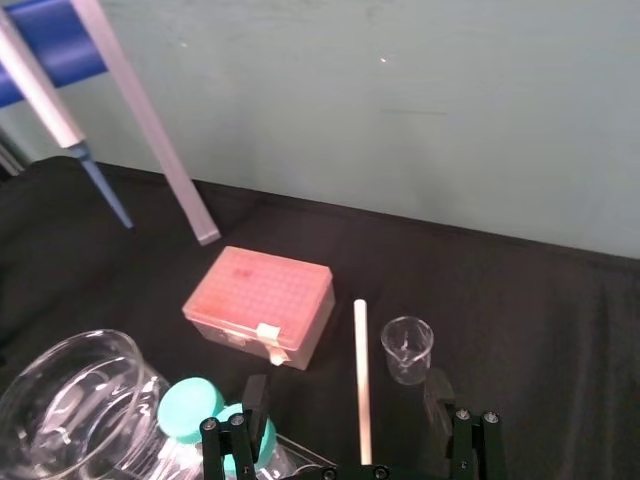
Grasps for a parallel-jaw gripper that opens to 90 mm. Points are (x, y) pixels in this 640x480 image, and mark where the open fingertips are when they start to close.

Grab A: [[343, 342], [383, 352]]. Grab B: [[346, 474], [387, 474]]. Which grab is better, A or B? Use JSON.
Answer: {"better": "A", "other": "off_balance"}

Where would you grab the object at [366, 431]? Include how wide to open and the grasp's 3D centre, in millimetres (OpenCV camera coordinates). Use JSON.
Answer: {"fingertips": [[345, 385], [383, 384]], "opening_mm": 30, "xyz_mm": [32, 109, 309]}

